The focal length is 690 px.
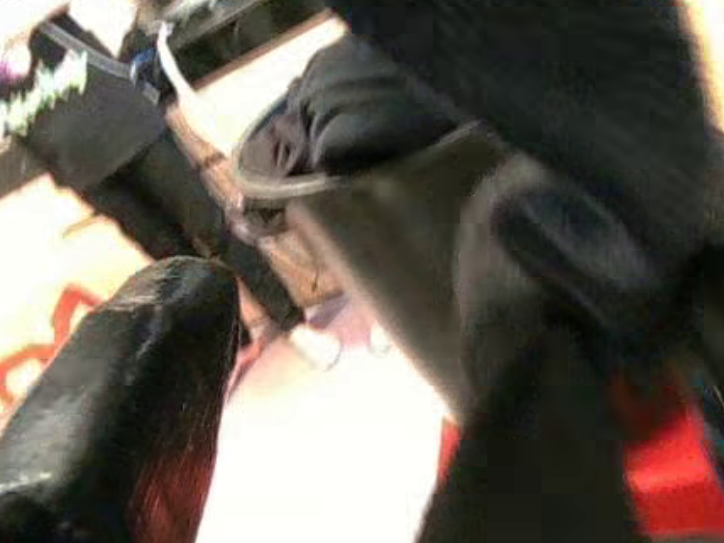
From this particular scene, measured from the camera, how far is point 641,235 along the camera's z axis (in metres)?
0.08

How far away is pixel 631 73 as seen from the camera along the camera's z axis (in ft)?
0.23

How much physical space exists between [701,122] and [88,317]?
7.1cm

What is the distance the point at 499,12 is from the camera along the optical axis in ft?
0.23

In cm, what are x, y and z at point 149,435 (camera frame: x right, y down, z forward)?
(-2.0, 1.6, 6.7)

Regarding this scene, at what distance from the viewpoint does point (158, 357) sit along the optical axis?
0.07 m

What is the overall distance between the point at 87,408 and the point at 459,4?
53 mm

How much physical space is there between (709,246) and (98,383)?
7.2 cm

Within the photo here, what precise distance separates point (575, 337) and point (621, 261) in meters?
0.02

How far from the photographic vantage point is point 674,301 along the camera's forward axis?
0.09m

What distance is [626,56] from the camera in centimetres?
6.9

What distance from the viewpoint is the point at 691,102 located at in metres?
0.07

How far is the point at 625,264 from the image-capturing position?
8.9 cm

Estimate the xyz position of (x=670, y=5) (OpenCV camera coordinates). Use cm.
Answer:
(3.1, -2.7, 6.7)

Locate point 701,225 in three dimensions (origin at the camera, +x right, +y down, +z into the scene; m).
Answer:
(0.042, -0.006, 0.082)

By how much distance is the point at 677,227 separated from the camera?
8.1 centimetres

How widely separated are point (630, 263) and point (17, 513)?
0.07 meters
